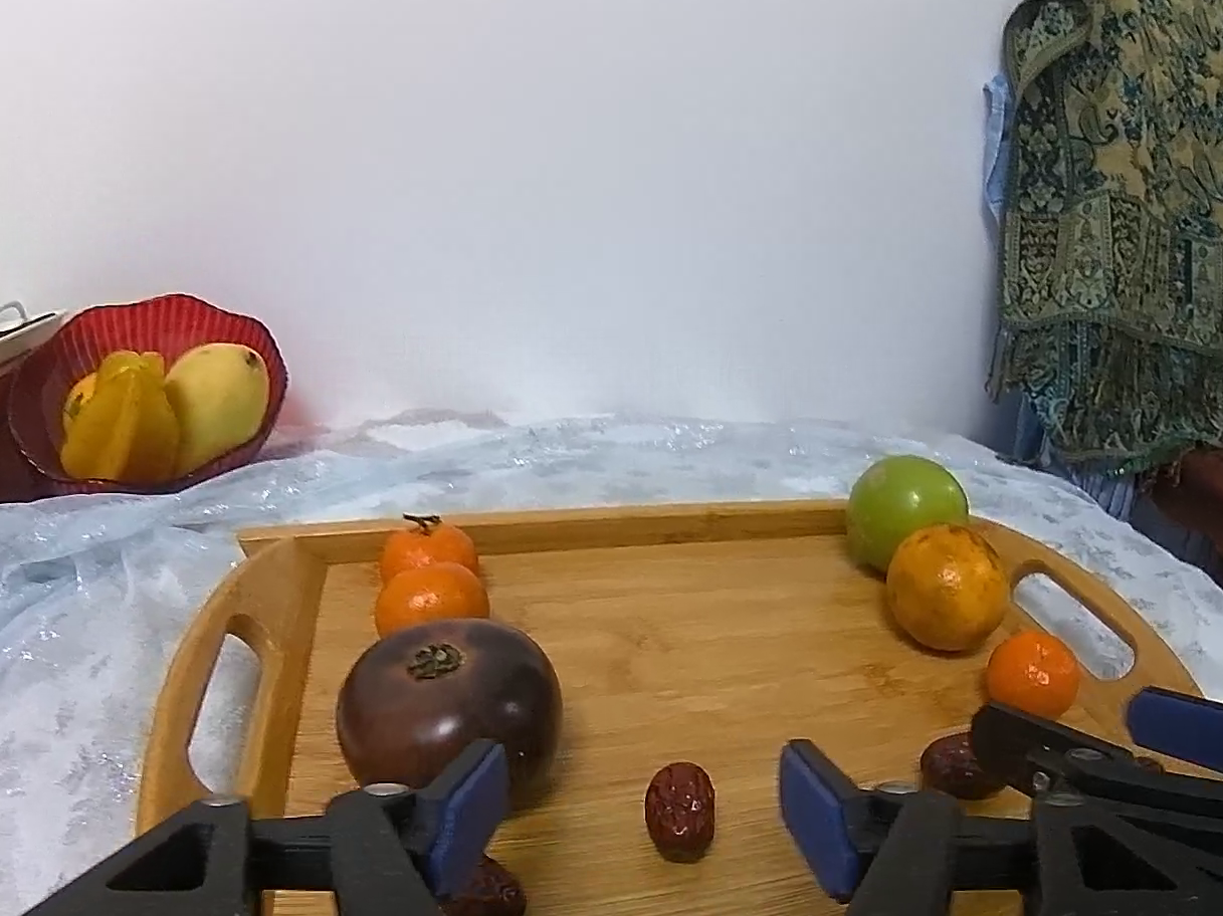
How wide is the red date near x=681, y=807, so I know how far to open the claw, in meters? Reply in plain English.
The true width of the red date near x=681, y=807 is 0.019 m.
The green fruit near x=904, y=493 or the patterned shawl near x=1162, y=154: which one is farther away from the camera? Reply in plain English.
Between the patterned shawl near x=1162, y=154 and the green fruit near x=904, y=493, the one that lies farther from the camera is the patterned shawl.
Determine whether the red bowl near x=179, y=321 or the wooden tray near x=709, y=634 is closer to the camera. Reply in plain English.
Looking at the red bowl near x=179, y=321 and the wooden tray near x=709, y=634, the camera sits closer to the wooden tray.
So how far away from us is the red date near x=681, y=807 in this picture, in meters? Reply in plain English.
From the lens, the red date near x=681, y=807 is about 0.194 m away.
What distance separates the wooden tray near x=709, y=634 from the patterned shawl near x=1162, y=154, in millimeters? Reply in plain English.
distance from the wooden tray near x=709, y=634 to the patterned shawl near x=1162, y=154 is roughly 764 mm
